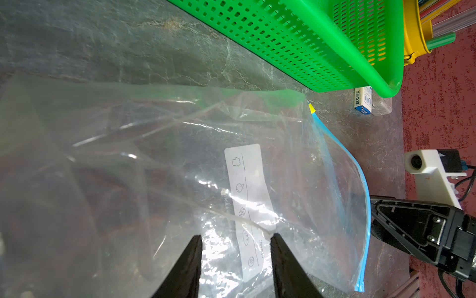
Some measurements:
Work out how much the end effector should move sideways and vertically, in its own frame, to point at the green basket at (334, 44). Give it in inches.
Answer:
3.2 to the right / 3.8 up
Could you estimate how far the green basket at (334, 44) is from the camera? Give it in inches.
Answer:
5.4
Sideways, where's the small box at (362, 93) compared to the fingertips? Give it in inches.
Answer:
10.6 to the right
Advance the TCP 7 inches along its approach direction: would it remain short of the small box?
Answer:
Yes
